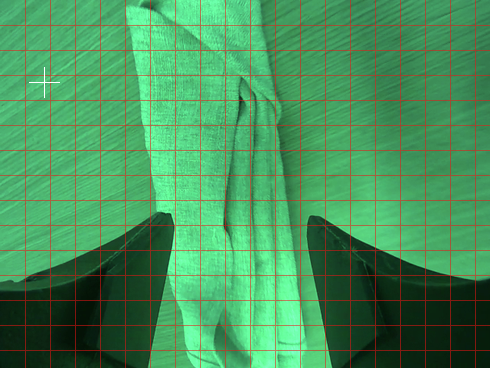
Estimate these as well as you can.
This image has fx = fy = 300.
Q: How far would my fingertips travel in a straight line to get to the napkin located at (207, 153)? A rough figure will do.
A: 2 in.
